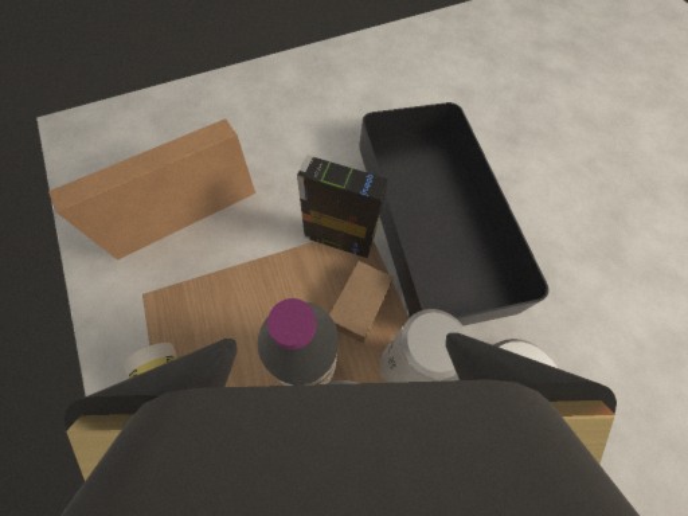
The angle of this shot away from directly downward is 25°.
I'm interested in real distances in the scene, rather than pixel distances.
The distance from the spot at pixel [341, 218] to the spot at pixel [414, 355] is 17.2 centimetres.
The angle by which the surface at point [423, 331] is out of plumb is 90°.
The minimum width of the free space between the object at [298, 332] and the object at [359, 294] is 1.8 centimetres.
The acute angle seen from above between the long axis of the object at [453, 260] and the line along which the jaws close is 79°.
